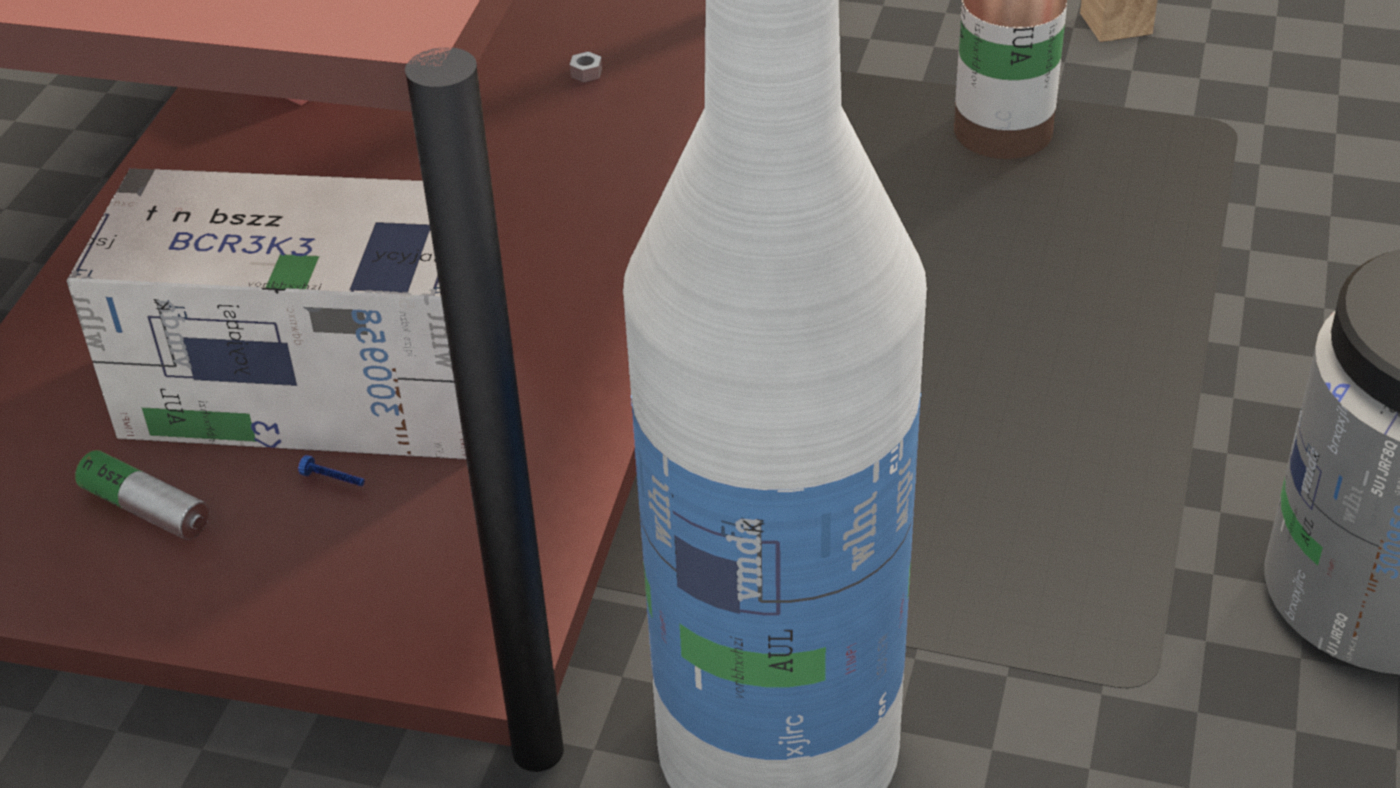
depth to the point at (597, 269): 31 inches
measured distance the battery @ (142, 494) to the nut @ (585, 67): 12 inches
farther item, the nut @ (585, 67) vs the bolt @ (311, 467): The nut
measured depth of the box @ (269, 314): 26 inches
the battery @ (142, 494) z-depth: 26 inches
